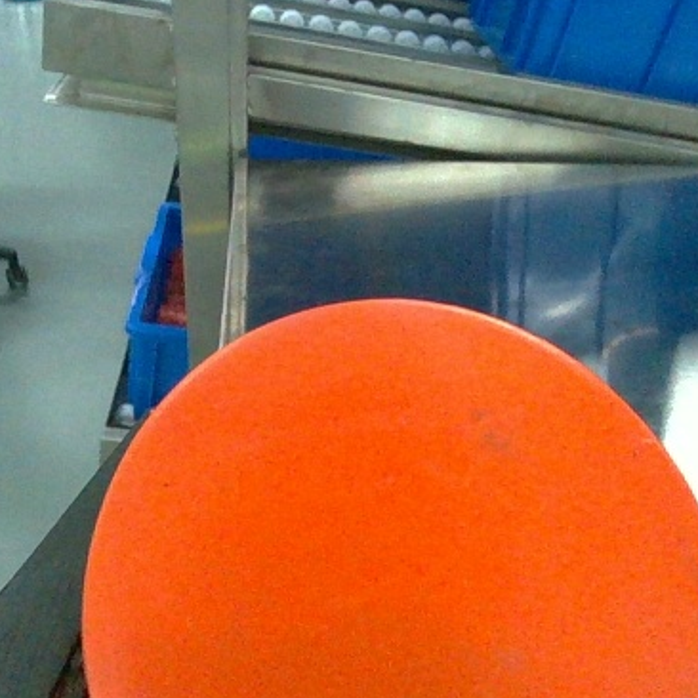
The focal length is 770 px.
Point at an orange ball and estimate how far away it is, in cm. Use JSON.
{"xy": [390, 504], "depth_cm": 6.3}
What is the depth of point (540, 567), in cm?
6.1
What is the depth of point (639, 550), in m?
0.06
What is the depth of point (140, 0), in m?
0.89
